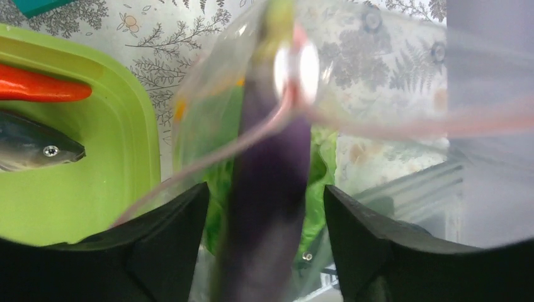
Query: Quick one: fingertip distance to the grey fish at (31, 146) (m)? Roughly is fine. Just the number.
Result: 0.21
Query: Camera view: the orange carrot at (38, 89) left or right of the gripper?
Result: left
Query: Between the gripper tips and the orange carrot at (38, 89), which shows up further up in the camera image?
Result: the orange carrot at (38, 89)
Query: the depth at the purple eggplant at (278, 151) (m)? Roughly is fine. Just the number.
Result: 0.13
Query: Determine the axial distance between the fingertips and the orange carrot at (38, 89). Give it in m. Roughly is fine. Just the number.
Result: 0.11
